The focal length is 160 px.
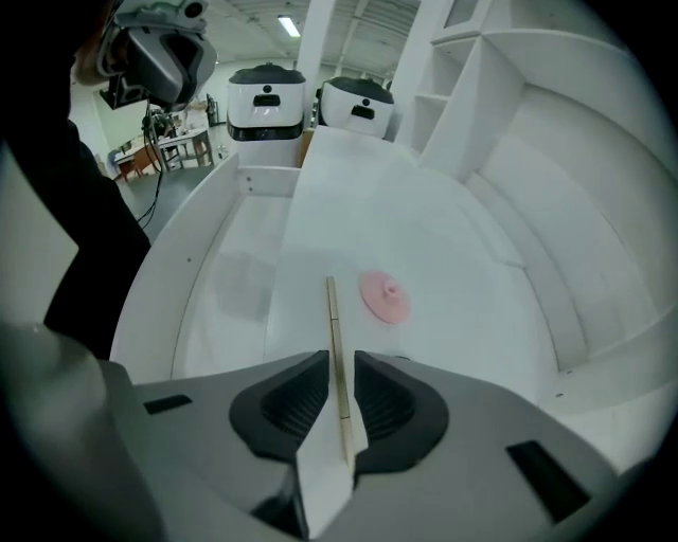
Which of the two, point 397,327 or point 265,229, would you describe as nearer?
point 397,327

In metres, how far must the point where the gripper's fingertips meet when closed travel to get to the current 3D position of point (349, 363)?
0.028

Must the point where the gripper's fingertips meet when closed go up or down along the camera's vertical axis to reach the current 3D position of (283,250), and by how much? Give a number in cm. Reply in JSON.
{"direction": "up", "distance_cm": 7.6}

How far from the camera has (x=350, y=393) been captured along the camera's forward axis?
0.347 ft

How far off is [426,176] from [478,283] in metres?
0.376

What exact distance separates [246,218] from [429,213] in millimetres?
411

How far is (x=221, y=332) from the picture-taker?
0.214 m

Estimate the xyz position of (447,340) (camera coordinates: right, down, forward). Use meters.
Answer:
(0.116, 0.074, 0.146)

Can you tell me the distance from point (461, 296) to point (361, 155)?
426 millimetres

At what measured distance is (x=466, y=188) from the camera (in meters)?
0.471

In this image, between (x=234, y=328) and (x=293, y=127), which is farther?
(x=293, y=127)

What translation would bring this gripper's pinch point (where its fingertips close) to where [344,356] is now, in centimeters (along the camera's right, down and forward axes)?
(1.1, 1.5, 1.4)

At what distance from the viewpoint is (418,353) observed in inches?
5.24

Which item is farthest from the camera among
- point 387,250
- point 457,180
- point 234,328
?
point 457,180

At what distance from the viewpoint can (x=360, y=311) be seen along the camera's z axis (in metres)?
0.144

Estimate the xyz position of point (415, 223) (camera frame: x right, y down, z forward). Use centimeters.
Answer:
(12.5, -8.0, 24.4)

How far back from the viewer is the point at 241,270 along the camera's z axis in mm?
277

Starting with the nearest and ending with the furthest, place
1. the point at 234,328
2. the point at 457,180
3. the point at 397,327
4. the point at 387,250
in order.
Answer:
the point at 397,327 < the point at 387,250 < the point at 234,328 < the point at 457,180

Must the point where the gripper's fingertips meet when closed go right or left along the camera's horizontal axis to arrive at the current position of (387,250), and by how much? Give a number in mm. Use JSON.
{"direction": "right", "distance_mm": 66}

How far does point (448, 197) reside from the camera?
36.0 cm

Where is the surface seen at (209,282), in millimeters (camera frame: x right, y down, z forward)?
(-245, 19, 250)

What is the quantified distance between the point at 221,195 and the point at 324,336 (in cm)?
38.7

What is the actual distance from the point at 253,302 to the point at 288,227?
0.154m

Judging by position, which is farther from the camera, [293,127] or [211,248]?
[293,127]

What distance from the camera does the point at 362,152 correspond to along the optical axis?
397 mm

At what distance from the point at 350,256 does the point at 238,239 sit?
27.4cm

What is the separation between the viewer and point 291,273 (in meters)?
0.150
